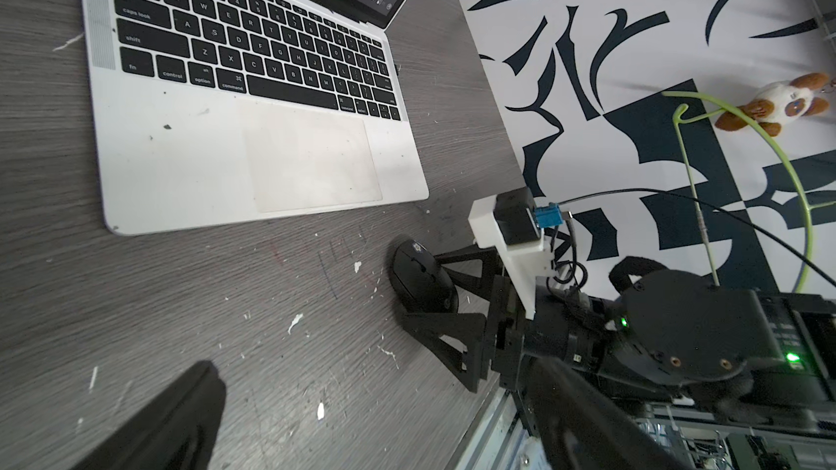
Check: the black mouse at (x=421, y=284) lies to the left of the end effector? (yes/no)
No.

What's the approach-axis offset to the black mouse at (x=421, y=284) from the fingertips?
18.6 cm ahead.

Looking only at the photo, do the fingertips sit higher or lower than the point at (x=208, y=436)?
In the photo, the fingertips appear higher than the point at (x=208, y=436).

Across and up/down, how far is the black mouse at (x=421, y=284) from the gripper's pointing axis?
It's 4.9 cm right and 13.1 cm down.

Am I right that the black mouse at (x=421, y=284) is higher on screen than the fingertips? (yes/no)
Yes.

